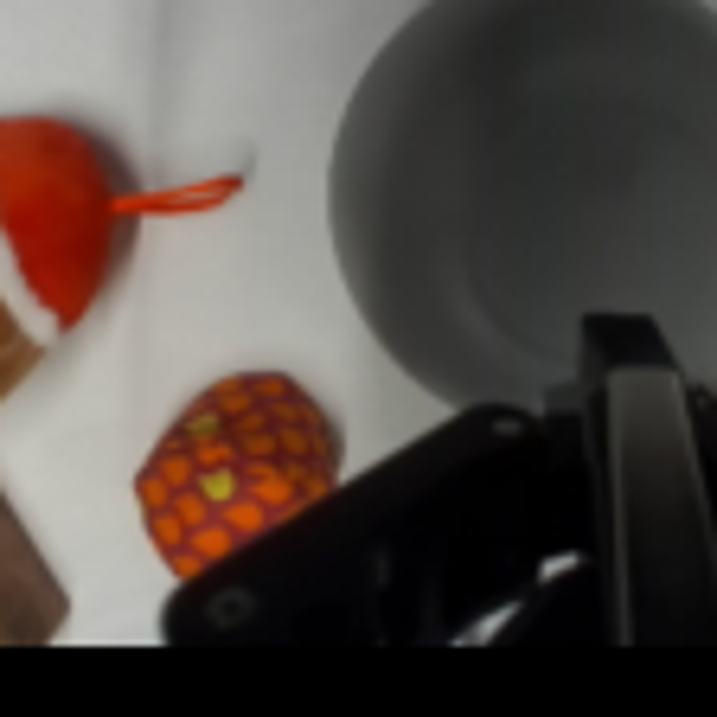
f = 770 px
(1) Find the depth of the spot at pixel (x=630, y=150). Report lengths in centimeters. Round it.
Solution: 22 centimeters.
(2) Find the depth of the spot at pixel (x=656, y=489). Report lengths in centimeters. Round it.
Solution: 9 centimeters.
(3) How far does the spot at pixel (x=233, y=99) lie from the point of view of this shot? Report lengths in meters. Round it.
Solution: 0.27 meters.
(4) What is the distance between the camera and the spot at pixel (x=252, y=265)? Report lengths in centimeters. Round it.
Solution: 29 centimeters.
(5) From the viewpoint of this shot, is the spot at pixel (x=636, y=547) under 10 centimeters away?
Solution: Yes.
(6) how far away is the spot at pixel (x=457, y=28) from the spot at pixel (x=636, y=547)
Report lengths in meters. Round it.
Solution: 0.19 meters.
